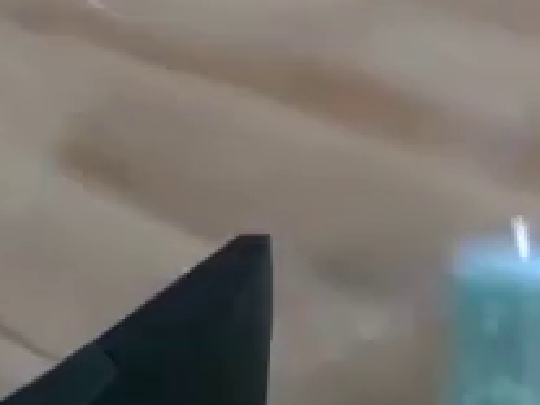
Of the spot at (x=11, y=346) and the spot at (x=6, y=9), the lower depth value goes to the spot at (x=11, y=346).
